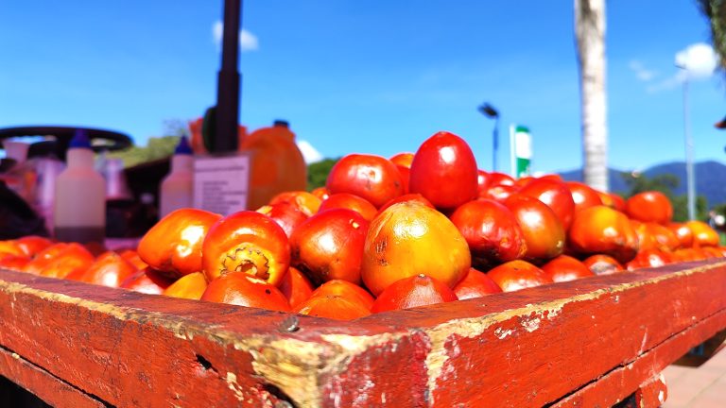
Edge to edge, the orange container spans 0.5ft.
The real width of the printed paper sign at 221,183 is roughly 0.4ft.
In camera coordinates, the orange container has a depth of 5.6ft.
